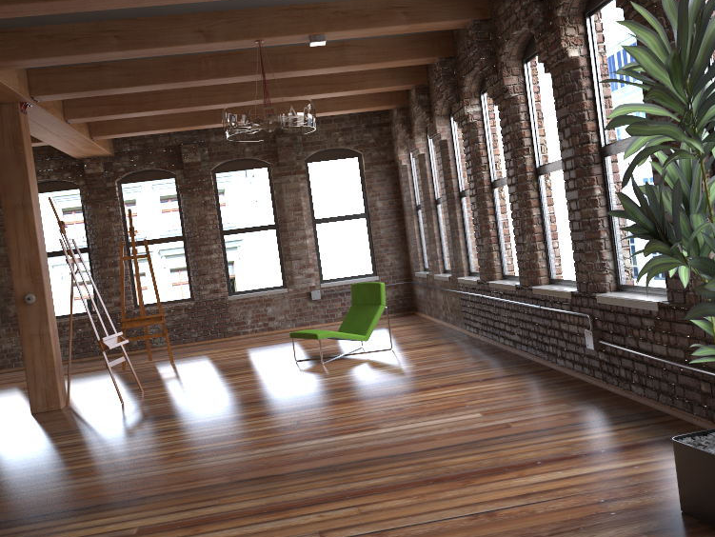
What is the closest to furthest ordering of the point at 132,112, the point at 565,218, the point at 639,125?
the point at 639,125 < the point at 565,218 < the point at 132,112

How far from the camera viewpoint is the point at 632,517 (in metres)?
3.47

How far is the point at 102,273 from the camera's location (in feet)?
43.7

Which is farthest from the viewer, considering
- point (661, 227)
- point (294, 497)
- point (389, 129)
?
point (389, 129)

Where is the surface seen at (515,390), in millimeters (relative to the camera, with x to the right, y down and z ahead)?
(1208, 935, 6406)

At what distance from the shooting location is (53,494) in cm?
521

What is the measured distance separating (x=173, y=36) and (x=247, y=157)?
6.30 metres

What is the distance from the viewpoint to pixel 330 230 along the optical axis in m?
13.9

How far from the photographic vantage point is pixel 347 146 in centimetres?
1366

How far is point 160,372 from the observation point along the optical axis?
10.5 meters

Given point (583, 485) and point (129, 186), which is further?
point (129, 186)

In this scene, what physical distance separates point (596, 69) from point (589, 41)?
0.68 ft

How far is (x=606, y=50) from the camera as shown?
5.74 metres

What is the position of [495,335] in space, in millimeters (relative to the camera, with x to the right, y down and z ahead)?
(1476, 717, 8960)

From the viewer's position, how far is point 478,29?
295 inches

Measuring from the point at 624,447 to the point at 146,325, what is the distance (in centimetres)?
805

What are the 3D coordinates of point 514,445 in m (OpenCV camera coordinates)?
(0.91, 1.02, 4.86)

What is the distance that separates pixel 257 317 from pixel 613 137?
8638 millimetres

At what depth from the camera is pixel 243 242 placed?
13.7 m

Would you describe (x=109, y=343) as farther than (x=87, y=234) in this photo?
No

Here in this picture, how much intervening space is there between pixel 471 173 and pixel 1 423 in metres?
5.33

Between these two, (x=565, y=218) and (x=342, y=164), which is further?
(x=342, y=164)

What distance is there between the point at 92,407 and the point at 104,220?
18.0 feet
